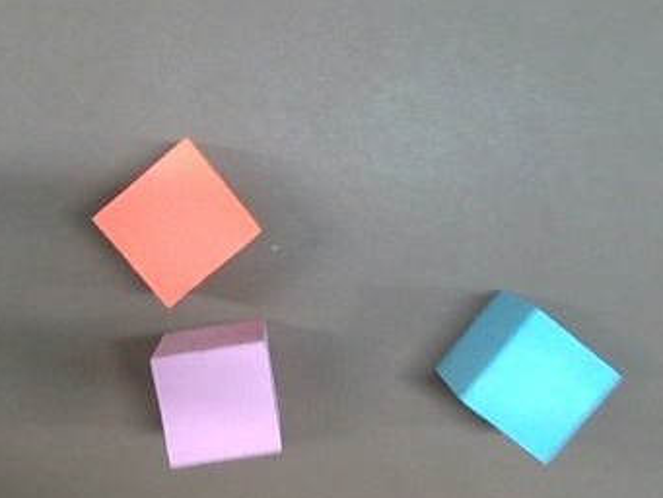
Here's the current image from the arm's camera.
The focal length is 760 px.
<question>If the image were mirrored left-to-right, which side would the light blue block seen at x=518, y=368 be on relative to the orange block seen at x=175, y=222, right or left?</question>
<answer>left</answer>
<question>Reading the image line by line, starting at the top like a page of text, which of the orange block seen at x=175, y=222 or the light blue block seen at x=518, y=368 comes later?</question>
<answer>the light blue block</answer>
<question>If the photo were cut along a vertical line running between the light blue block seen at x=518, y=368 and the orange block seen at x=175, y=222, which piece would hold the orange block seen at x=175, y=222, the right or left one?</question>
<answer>left</answer>
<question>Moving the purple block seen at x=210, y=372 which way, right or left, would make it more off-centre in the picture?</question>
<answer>left</answer>
